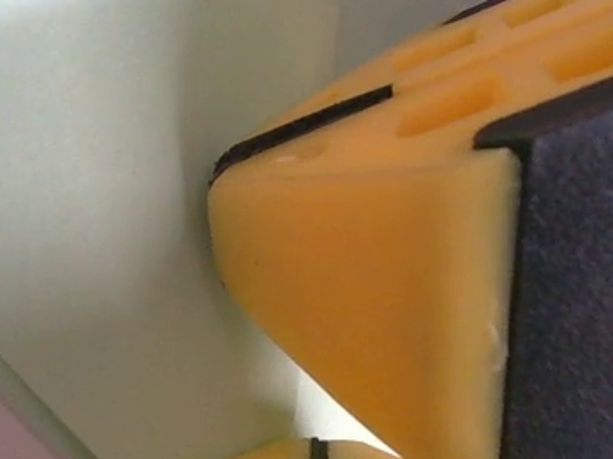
The range from the camera to the paper sheet at pixel column 66, row 113 is 8 centimeters.
The distance between the lens and pixel column 335, row 273 is 6 centimeters.
The estimated depth of pixel column 201, row 350 from the camera is 9 centimeters.
